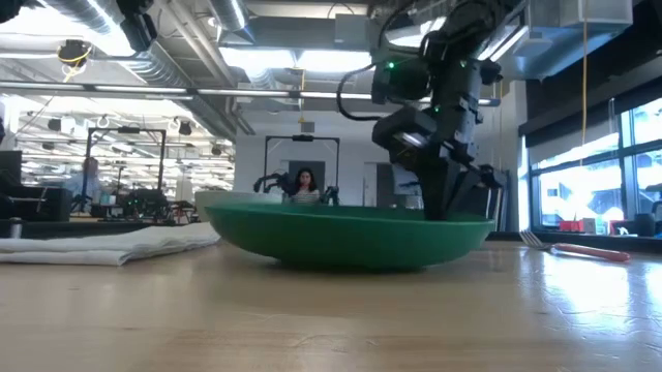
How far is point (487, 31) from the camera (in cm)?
39.5
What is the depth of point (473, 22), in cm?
38.9
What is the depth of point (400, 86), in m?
0.416
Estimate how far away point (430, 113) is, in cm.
40.4
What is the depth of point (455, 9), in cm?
40.3
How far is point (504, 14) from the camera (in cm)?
39.4
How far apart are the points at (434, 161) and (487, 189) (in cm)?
11.9
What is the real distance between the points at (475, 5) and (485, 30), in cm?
3.1
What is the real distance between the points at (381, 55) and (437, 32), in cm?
6.9
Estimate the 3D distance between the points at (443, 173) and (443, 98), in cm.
9.5
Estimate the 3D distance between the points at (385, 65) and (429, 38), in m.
0.059
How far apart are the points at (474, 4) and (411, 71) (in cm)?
10.4
